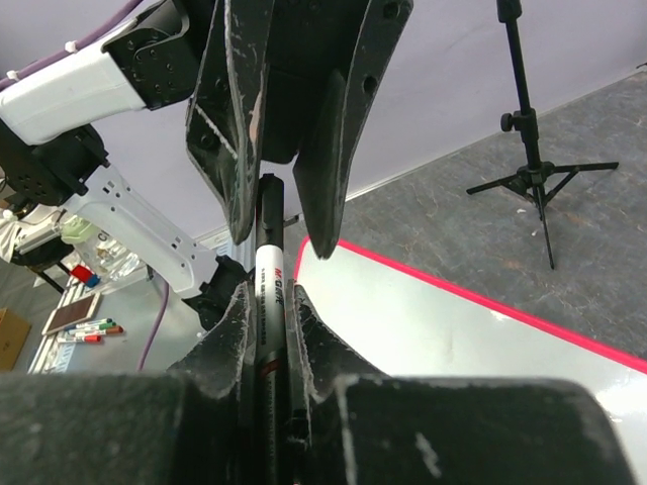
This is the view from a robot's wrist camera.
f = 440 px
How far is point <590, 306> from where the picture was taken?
50.6 centimeters
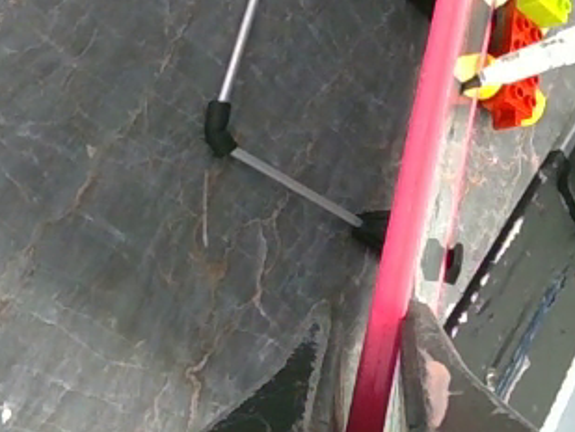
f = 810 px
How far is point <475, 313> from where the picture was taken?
49.4 centimeters
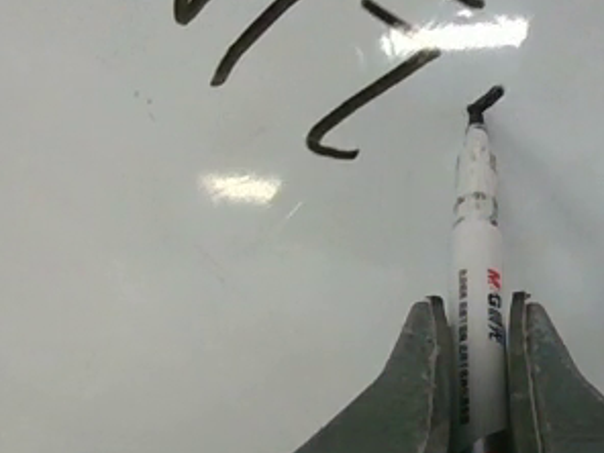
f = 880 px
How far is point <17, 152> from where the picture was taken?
22.9 centimeters
